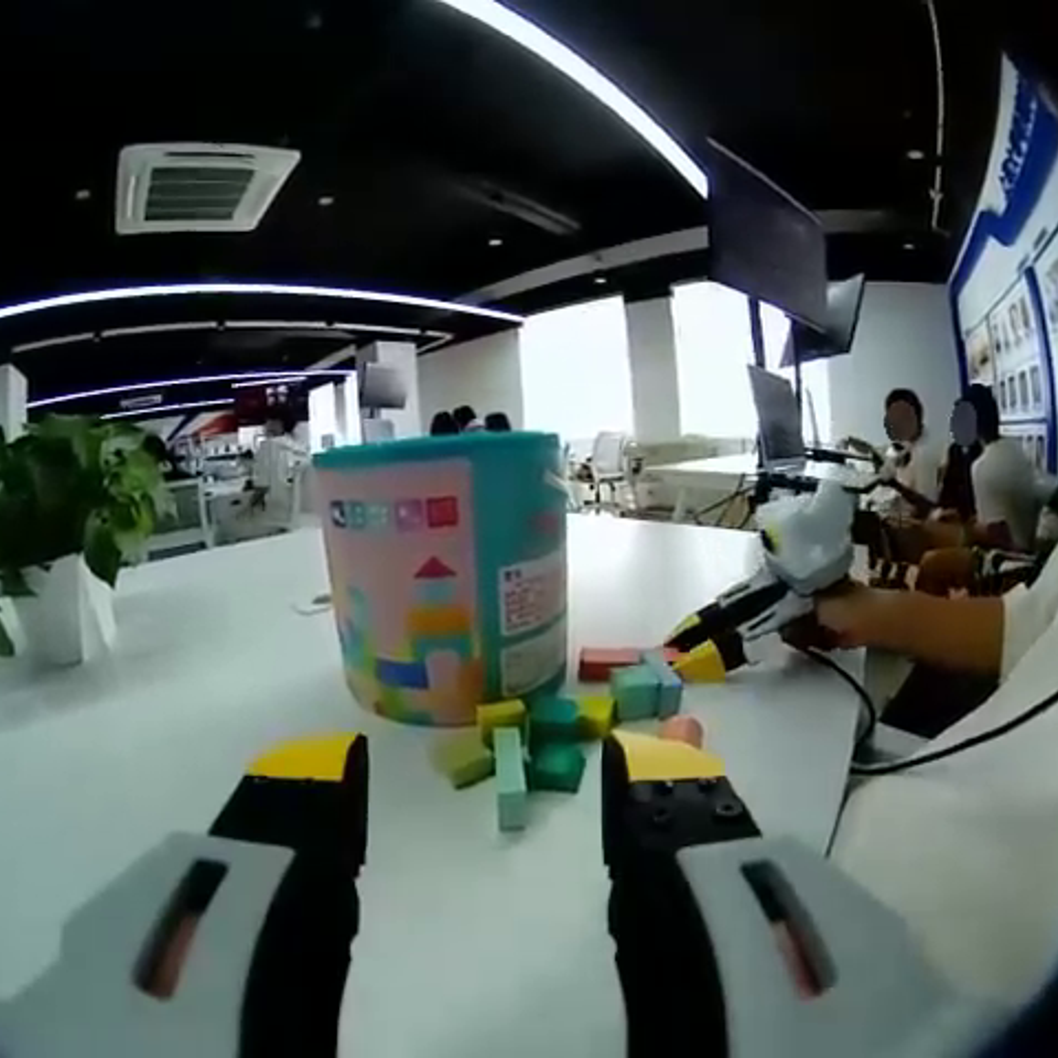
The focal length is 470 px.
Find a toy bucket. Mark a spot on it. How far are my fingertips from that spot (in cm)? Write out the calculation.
Where the fingertips would meet: at (463, 716), depth ≈ 12.4 cm
Toy bucket: at (446, 527), depth ≈ 28.8 cm
Ahead = object depth - fingertip depth = 28.8 - 12.4 = 16.4 cm
Right of the fingertips ≈ -1.4 cm
Down from the fingertips ≈ -5.6 cm
Straight-line distance = sqrt(ahead^2 + right^2 + down^2) = sqrt(16.4^2 + (-1.4)^2 + (-5.6)^2) = 17.4 cm
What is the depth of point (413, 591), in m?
0.299
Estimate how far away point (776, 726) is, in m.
0.263
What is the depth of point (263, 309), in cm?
467.2
